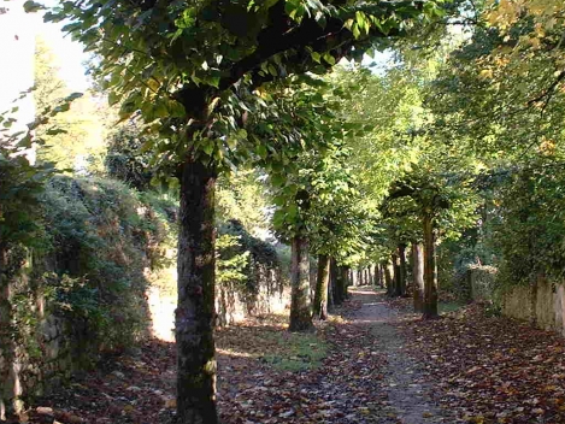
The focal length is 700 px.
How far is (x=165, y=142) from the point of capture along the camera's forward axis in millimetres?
7784

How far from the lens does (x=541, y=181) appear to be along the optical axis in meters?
13.0

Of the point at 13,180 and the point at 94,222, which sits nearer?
the point at 13,180

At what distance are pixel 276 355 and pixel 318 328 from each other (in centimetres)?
725

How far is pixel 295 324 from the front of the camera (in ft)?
69.0

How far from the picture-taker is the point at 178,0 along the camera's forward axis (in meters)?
5.65

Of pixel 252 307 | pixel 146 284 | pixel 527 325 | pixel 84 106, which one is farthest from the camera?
pixel 84 106

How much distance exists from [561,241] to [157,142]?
9212 millimetres

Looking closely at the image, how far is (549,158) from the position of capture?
12741 millimetres

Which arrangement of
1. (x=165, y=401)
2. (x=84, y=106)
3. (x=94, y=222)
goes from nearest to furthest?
(x=165, y=401), (x=94, y=222), (x=84, y=106)

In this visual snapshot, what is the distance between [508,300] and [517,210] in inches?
219

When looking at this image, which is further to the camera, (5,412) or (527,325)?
(527,325)

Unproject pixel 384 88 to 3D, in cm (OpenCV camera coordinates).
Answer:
(319, -385, 2139)

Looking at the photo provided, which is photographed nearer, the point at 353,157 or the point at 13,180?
the point at 13,180

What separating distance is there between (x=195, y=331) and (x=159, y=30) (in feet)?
10.8

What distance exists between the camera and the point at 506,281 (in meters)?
20.0

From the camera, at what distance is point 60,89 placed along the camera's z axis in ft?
154

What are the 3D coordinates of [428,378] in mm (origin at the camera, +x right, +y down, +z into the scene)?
(2575, 2941, 12248)

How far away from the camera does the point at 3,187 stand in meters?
8.22

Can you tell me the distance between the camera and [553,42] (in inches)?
382

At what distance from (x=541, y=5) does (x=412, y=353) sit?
35.0ft

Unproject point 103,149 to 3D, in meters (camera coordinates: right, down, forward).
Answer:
(-9.73, -3.40, 38.61)

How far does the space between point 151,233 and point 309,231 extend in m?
6.07
